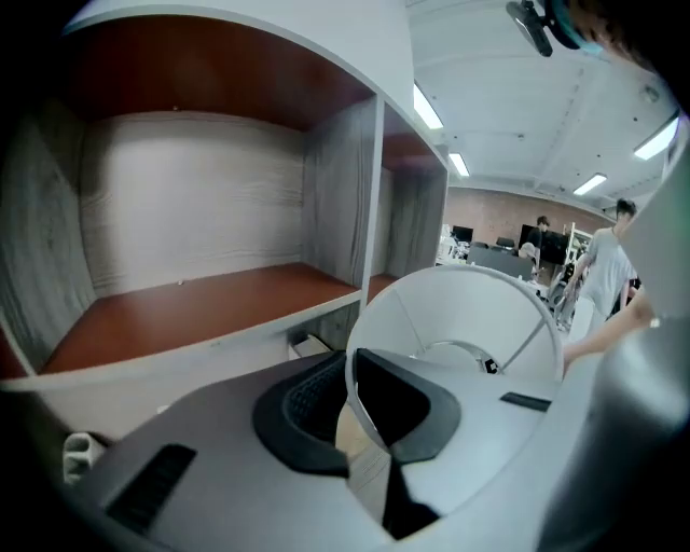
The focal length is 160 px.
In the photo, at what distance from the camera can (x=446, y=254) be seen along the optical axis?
253.1 centimetres

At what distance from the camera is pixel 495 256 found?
191.1 centimetres
